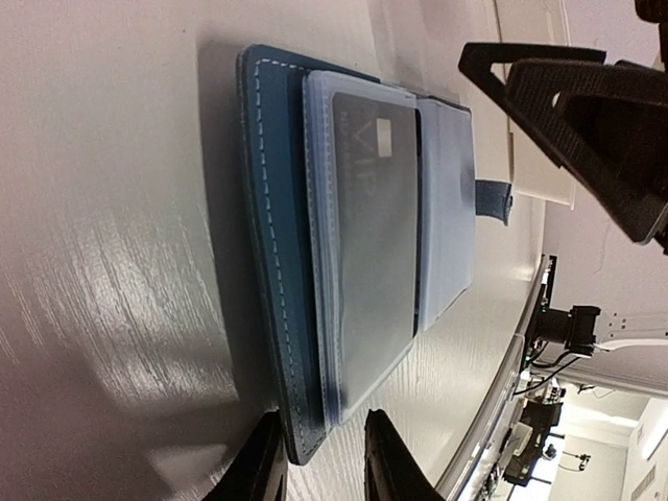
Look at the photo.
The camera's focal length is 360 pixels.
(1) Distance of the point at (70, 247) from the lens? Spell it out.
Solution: five centimetres
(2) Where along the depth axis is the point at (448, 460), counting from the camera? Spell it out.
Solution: twenty-nine centimetres
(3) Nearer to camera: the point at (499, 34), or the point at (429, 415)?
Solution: the point at (429, 415)
